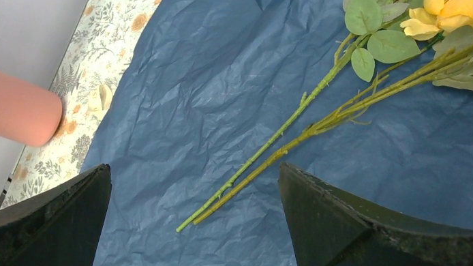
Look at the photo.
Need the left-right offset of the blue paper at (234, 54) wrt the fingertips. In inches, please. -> 1.9 in right
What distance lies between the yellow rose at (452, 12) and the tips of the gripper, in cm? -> 25.0 cm
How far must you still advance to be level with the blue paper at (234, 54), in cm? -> 23.5 cm
